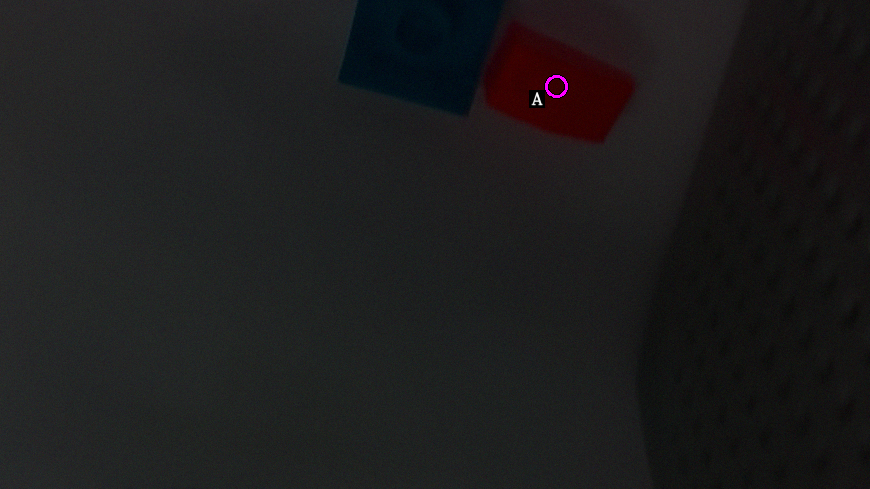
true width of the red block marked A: 2 cm
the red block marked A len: 3 cm
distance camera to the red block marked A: 24 cm
